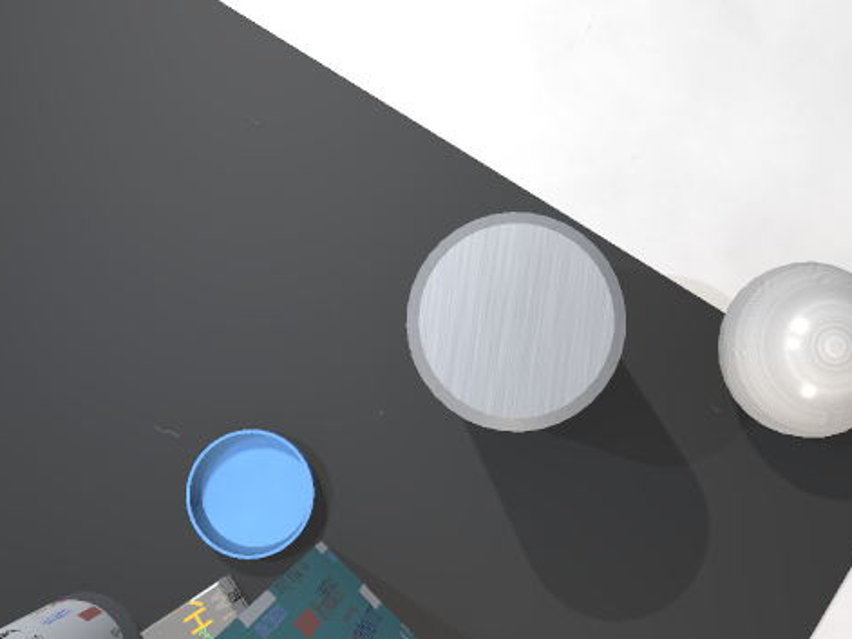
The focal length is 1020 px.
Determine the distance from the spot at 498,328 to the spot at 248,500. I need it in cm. 16.9 centimeters
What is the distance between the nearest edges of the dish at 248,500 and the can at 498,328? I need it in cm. 6.3 centimeters
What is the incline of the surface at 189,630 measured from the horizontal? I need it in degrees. 0°
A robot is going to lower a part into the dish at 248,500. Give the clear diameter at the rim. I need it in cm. 4.8 centimeters
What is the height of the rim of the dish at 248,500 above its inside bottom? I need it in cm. 1.1 centimeters
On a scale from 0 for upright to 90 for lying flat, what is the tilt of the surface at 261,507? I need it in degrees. 90°
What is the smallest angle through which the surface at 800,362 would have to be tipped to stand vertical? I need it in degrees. 67°
